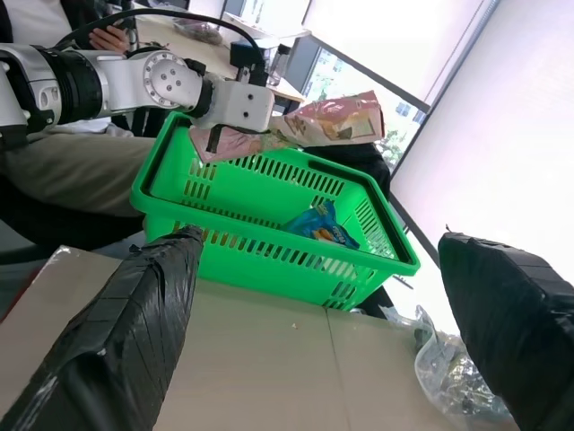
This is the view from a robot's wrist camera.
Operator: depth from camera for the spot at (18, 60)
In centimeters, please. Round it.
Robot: Roughly 26 cm.
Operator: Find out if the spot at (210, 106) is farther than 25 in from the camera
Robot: No.
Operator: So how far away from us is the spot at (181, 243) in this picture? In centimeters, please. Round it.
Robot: 9 cm from the camera.
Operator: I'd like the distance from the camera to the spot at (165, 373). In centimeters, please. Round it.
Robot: 7 cm or so.
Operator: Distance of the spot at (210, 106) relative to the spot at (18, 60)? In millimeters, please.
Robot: It's about 170 mm.
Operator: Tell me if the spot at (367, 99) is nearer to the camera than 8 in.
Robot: No.
